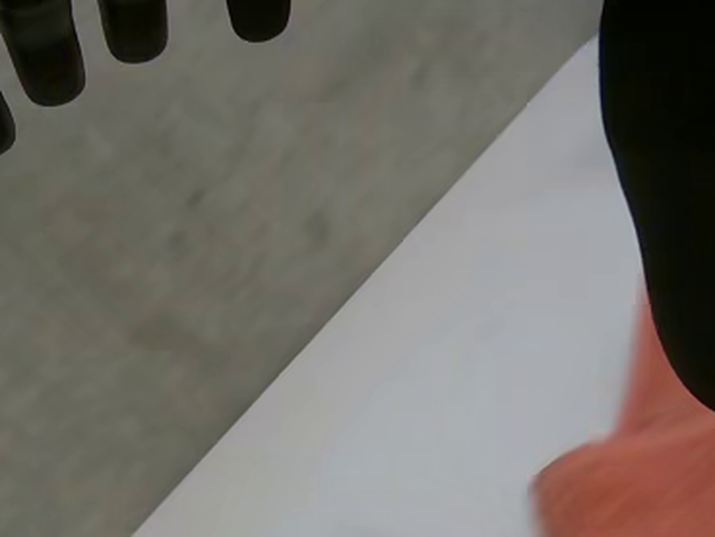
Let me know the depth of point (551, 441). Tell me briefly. That's 34.4 cm.
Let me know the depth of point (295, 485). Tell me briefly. That's 47.3 cm.
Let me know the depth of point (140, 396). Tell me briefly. That's 61.9 cm.
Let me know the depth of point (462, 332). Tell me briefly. That's 49.9 cm.
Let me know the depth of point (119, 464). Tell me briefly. That's 60.3 cm.
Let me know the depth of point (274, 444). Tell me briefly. That's 55.3 cm.
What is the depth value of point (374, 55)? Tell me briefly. About 77.2 cm from the camera.
